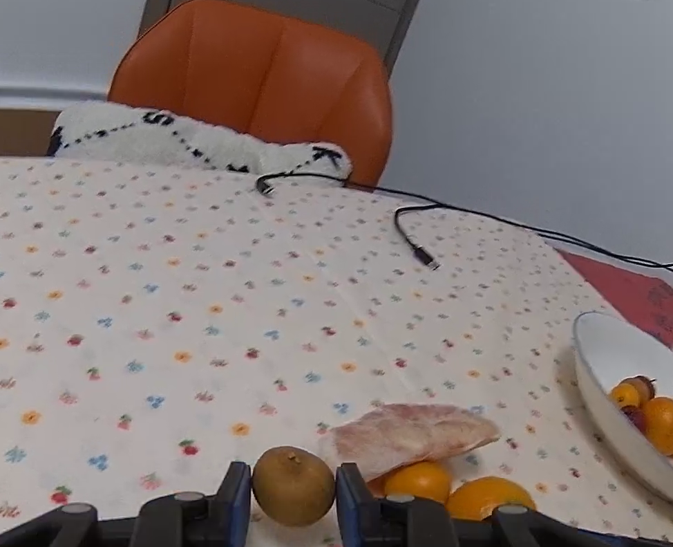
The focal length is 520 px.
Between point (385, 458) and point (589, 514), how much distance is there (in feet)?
0.47

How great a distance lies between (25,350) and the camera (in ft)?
0.66

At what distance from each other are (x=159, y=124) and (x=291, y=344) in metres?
0.58

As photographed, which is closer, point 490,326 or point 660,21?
point 490,326

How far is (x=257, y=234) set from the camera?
0.38 metres

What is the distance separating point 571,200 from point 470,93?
19.54 inches

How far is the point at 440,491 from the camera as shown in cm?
19.1

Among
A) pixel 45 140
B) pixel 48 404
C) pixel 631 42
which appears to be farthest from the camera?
pixel 45 140

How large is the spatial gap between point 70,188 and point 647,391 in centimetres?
46.0

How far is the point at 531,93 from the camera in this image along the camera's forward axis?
124.9 cm

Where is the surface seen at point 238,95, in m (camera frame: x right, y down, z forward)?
(-0.165, -0.317, 0.859)

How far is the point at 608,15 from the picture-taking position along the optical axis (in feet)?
3.36

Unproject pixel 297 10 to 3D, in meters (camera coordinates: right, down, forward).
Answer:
(-0.111, -0.869, 1.534)

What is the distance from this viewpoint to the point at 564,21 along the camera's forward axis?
3.758 ft

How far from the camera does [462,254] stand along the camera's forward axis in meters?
0.49

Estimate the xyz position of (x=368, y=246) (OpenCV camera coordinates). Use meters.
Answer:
(0.027, -0.023, 0.429)

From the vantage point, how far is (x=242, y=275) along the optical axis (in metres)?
0.32

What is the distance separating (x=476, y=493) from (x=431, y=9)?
1.77 m

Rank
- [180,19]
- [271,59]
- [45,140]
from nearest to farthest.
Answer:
[180,19]
[271,59]
[45,140]

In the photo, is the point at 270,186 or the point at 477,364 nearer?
the point at 477,364

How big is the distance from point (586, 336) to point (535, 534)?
1.044 ft

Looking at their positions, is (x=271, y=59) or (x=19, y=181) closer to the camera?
(x=19, y=181)

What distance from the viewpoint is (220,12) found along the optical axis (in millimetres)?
820
